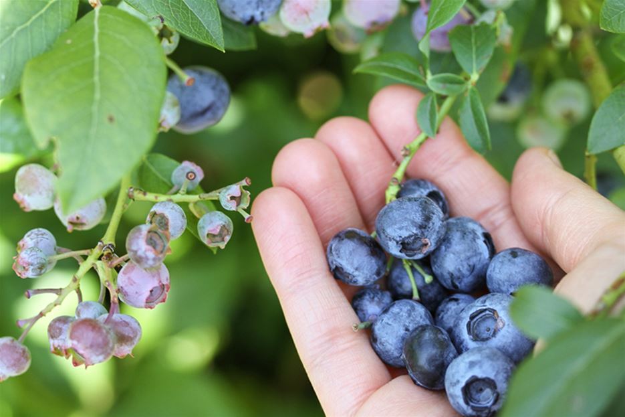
**Question:** How long would the ripe blue blueberry at column 490, row 327 be if I held it up to a ruler, in inches?
**Answer:** 0.7 in.

**Question:** Give the depth of the ripe blue blueberry at column 490, row 327 relative to the camera. Give it in inches.
**Answer:** 9.0 in.

**Question:** the pale purple berry at column 440, row 31 how wide
Give it in inches.
**Answer:** 0.6 in.

**Question:** width of the green stem at column 414, row 149, in inches?
**Answer:** 0.1 in.

